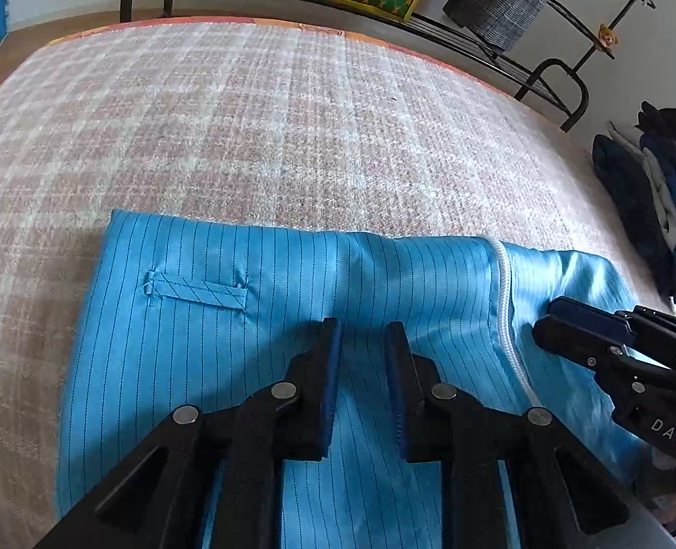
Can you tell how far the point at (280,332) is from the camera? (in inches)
Roughly 4.6 in.

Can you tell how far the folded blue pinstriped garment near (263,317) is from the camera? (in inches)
Roughly 4.5 in.

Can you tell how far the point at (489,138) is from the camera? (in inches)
Roughly 10.3 in.

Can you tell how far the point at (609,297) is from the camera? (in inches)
Roughly 6.6 in.

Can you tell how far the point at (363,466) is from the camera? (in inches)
Roughly 3.9 in.

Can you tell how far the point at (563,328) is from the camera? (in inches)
Roughly 5.3 in.

